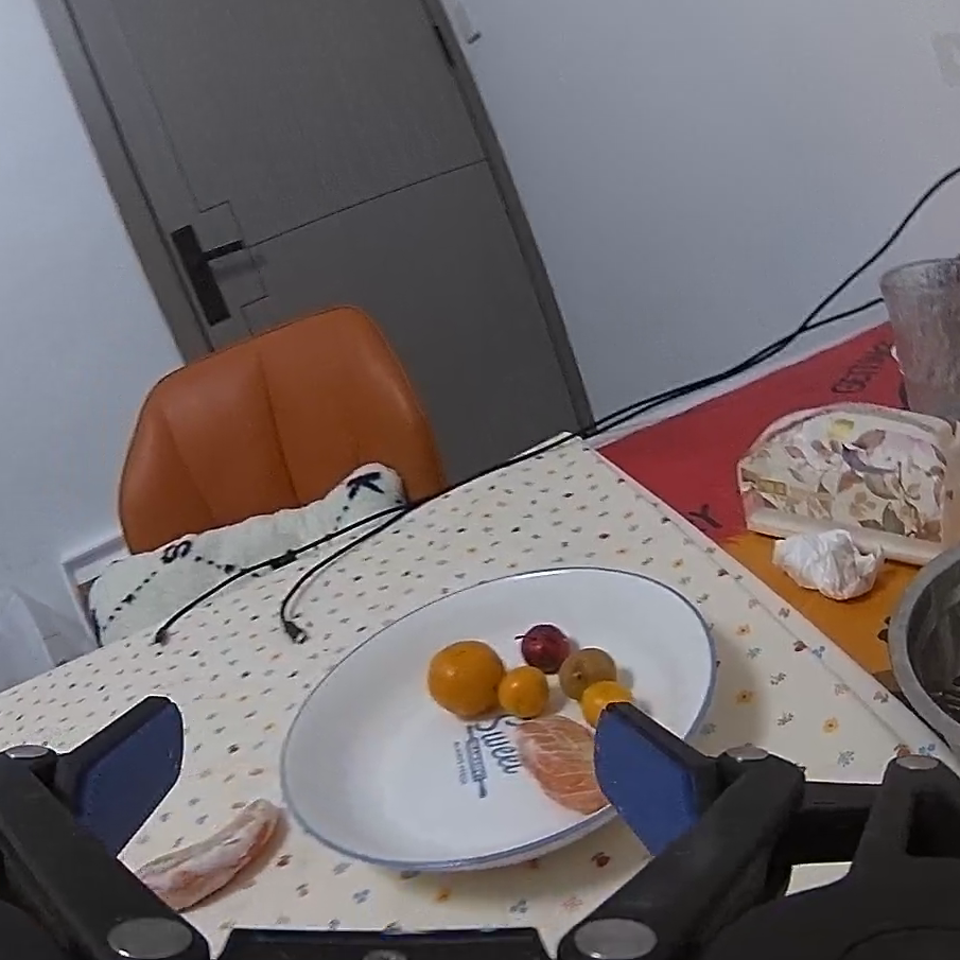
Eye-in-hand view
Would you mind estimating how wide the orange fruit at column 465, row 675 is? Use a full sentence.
Side to side, the width of the orange fruit at column 465, row 675 is about 1.4 inches.
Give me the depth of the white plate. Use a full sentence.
Relative to the camera, the white plate sits at a depth of 14.9 inches.
